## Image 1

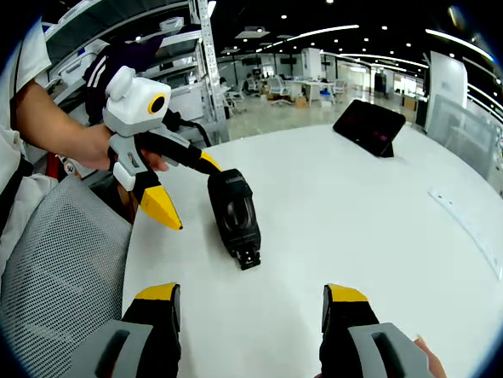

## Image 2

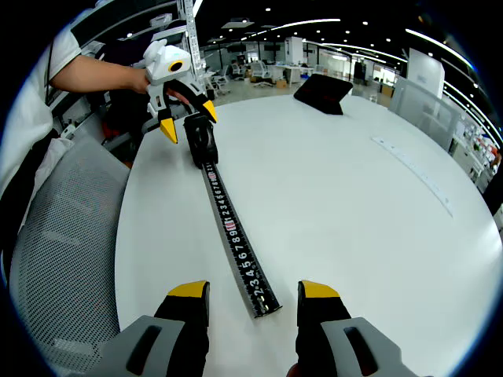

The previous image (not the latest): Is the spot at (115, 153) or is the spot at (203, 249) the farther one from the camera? spot at (203, 249)
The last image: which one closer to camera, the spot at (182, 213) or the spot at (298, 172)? spot at (182, 213)
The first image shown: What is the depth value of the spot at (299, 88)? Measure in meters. 3.972
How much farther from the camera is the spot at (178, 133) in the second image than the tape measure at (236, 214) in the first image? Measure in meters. 0.227
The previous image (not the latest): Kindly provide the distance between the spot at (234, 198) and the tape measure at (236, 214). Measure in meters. 0.018
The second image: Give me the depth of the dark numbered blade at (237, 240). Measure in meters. 0.174
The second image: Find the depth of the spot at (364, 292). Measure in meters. 0.129
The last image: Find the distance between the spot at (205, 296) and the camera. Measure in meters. 0.086
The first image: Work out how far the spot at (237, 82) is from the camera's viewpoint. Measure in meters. 4.977
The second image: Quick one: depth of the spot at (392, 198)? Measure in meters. 0.206
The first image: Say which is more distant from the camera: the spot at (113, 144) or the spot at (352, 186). spot at (352, 186)
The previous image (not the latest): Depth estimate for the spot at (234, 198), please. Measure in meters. 0.196
